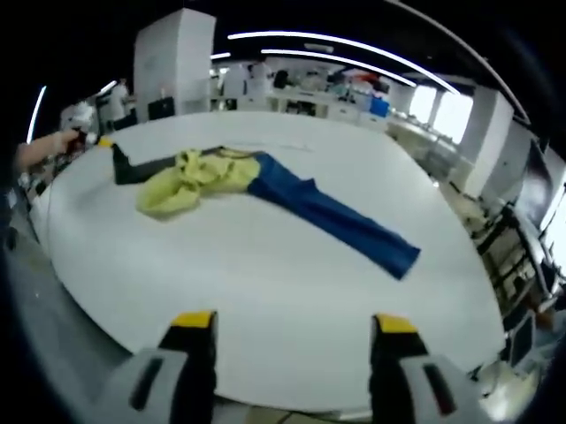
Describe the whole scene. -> A wide-angle view looks across a large white table with yellow-green and dark blue clothing spread out on it. Two dark gripper fingers with yellow tips reach in from the bottom, and a hand is near a device at the left edge. Behind the table is a busy indoor workspace with pillars, desks and bright strip lights on a dark ceiling.
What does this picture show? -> It shows clothing in yellow-green and dark blue lying on a large white table in an indoor workspace, seen from just behind a gripper.
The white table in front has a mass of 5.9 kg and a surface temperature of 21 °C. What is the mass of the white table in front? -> The white table in front has a mass of 5.9 kg.
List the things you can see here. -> A large white table, yellow-green and dark blue clothing, black gripper fingers with yellow tips, a hand at the left, white pillars, strip lights and cluttered desks in the background.
Give me the range from the camera to the white table at pixel (265, 265). In inches, please. -> 9.2 inches.
